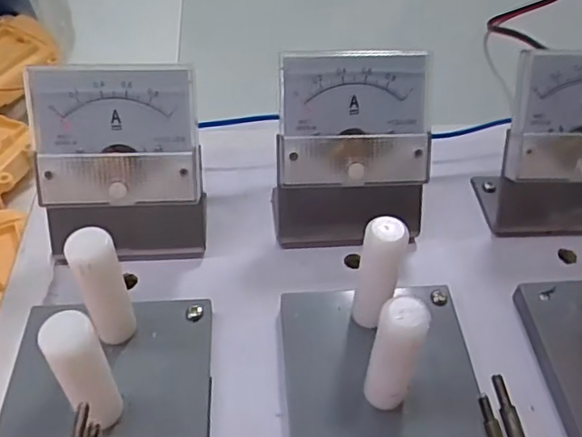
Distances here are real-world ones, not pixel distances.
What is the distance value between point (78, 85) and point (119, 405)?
0.122 meters

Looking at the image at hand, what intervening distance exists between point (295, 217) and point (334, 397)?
0.269ft

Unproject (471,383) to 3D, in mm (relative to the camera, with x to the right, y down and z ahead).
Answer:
(67, 61, 216)

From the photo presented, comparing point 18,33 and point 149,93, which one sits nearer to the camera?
point 149,93

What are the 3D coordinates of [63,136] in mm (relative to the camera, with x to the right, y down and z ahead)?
(-91, -33, 234)

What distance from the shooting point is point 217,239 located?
0.882 ft

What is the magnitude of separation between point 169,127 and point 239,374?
0.102m

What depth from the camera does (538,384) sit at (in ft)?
0.736

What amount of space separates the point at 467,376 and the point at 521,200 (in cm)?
8.9

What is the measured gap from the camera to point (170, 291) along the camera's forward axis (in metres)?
0.250

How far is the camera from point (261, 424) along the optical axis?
21.3 centimetres

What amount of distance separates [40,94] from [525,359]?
0.217 meters

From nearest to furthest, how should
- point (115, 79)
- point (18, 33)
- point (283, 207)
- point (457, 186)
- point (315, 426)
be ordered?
point (315, 426) → point (115, 79) → point (283, 207) → point (457, 186) → point (18, 33)

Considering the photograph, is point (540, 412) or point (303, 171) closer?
point (540, 412)

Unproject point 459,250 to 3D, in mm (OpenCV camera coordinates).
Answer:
(79, 15, 271)

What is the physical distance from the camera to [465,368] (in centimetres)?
22.0

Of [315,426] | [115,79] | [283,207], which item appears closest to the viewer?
[315,426]

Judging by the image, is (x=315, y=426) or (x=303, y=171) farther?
(x=303, y=171)

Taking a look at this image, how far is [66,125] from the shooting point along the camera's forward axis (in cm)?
23.3

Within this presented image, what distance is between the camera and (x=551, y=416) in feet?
0.707

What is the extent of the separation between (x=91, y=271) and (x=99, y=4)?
470 mm

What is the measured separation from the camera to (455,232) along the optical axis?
0.278 metres

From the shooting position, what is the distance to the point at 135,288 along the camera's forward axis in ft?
0.818
